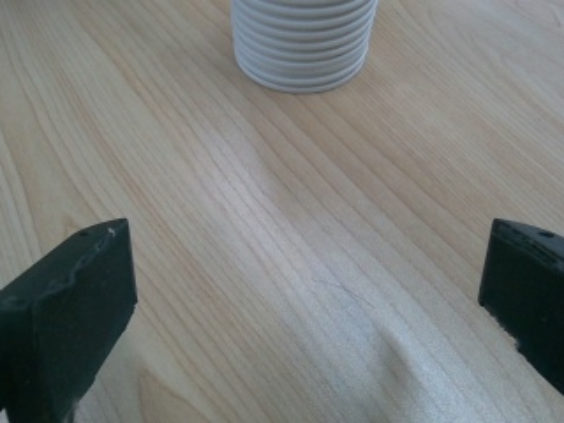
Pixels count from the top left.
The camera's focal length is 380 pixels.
How much farther the surface at (92, 34) is than the surface at (288, 219) from the camera: six centimetres.
A string stretched from the surface at (288, 219) to the surface at (383, 57) would measure twelve centimetres.
Looking through the camera, the surface at (104, 198) is about sixteen centimetres away.
From the surface at (198, 83) to the surface at (104, 198) it is eight centimetres.
Between the surface at (48, 78) and the surface at (18, 217), the one closer to the camera is the surface at (18, 217).
The distance separating the surface at (48, 78) and the surface at (92, 34) is roughly four centimetres.
Looking through the camera, the surface at (198, 83) is about twenty centimetres away.
The surface at (383, 57) has a depth from the camera of twenty-one centimetres.
